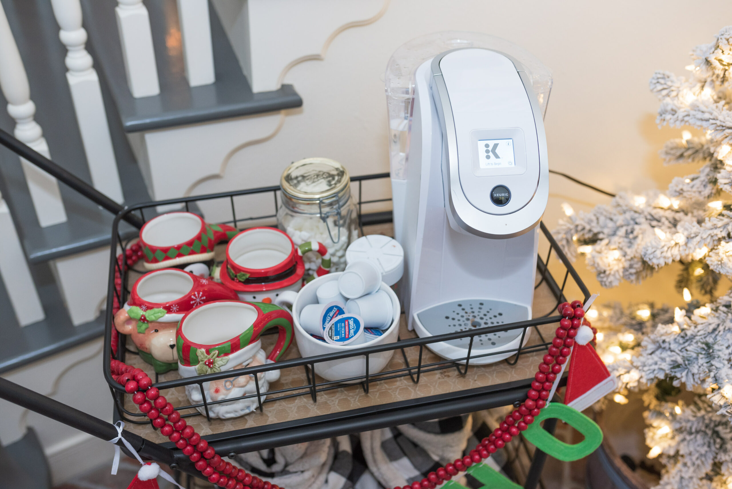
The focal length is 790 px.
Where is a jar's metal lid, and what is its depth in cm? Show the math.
Pixel: (314, 178)
Endpoints: (280, 181), (349, 176)
Apparent span = √((349 − 280)² + (181 − 176)²) = 69 px
Real span ≈ 8.1 cm
Depth = focal length × real span ÷ apparent span = 790 × 8.1 ÷ 69 = 92.7 cm
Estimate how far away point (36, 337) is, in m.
1.15
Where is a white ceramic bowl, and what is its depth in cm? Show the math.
Pixel: (324, 348)
Endpoints: (292, 310), (388, 362)
Apparent span = √((388 − 292)² + (362 − 310)²) = 109 px
Real span ≈ 11.3 cm
Depth = focal length × real span ÷ apparent span = 790 × 11.3 ÷ 109 = 81.9 cm
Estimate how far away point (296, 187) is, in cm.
91.6
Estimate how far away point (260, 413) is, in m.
0.82
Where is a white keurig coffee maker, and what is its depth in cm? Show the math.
Pixel: (468, 184)
Endpoints: (465, 32), (473, 363)
Apparent span = √((473 − 465)² + (363 − 32)²) = 331 px
Real span ≈ 34.6 cm
Depth = focal length × real span ÷ apparent span = 790 × 34.6 ÷ 331 = 82.6 cm
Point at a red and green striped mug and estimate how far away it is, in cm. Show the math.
Pixel: (230, 351)
Endpoints: (199, 410), (259, 303)
Apparent span = √((259 − 199)² + (410 − 303)²) = 123 px
Real span ≈ 12.6 cm
Depth = focal length × real span ÷ apparent span = 790 × 12.6 ÷ 123 = 80.9 cm
